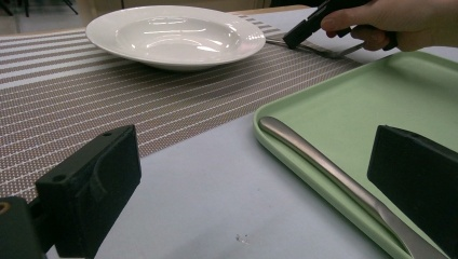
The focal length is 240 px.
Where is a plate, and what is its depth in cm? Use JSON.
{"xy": [175, 36], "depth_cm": 34.0}
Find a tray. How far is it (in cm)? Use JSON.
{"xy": [336, 103], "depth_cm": 25.2}
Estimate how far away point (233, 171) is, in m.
0.172
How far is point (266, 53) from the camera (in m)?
0.348
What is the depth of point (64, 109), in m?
0.205
